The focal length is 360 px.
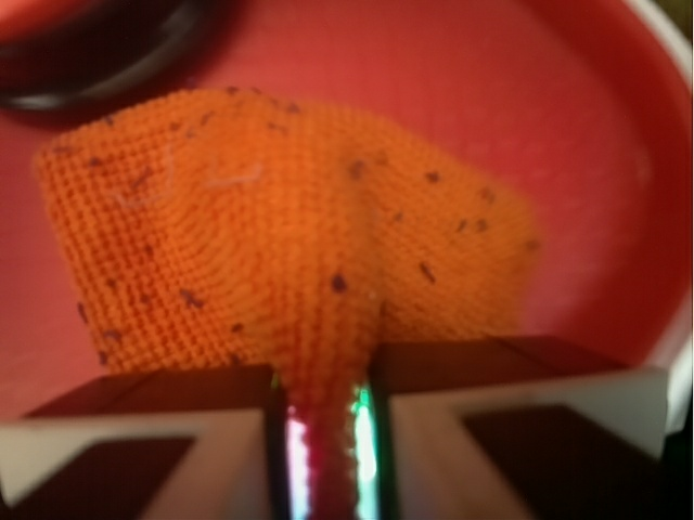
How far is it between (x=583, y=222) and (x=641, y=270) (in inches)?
0.83

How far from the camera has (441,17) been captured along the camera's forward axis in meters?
0.10

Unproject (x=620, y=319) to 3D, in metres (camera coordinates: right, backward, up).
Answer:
(0.079, -0.092, -0.015)

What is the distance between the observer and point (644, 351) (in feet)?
0.28

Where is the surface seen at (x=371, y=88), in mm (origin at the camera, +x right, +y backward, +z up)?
(12, -98, 49)

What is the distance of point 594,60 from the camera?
9.3cm

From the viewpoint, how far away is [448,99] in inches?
3.86

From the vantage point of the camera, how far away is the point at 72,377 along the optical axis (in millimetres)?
87

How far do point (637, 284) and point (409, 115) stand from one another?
79 millimetres

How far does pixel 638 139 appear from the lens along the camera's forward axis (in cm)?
9.6

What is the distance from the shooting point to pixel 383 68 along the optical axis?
0.10m

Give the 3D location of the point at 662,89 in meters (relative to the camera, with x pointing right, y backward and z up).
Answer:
(0.089, -0.084, 0.047)

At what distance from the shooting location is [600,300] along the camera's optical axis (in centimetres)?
9.5

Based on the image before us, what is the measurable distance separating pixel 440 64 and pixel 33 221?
120 millimetres

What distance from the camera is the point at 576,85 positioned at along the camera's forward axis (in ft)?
0.32

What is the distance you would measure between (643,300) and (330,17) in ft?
0.39

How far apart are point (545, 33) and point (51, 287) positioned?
0.15 meters

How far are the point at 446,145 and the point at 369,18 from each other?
0.04 meters
